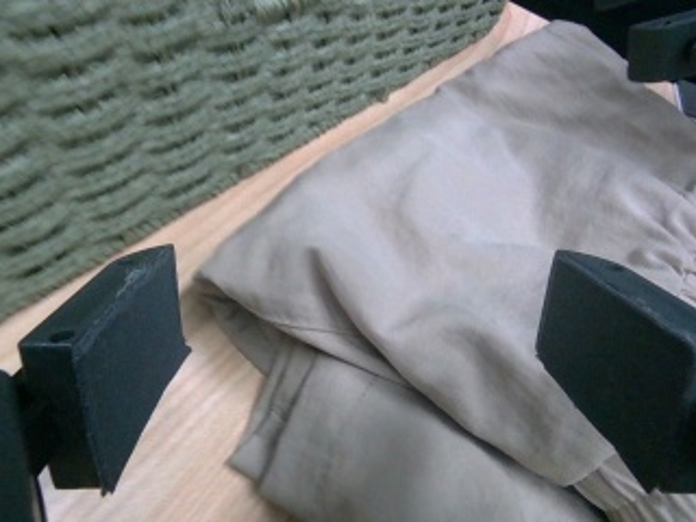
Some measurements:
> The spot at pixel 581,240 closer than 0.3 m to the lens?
Yes
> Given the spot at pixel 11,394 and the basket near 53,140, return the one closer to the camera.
Pretty sure it's the spot at pixel 11,394.
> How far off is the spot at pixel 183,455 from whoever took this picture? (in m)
Maybe 0.134 m.
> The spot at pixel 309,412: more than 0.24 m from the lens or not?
No
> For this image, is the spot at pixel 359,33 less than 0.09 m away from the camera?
No
